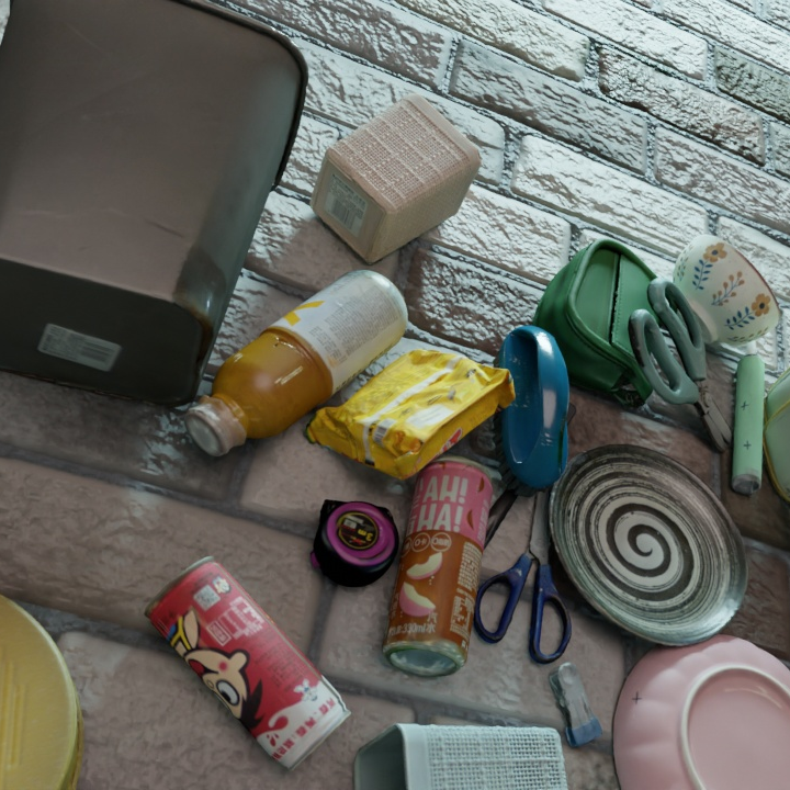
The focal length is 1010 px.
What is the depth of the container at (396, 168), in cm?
85.4
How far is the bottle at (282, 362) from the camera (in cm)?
73.6
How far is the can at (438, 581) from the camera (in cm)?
70.7
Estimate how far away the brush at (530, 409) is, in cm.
78.8
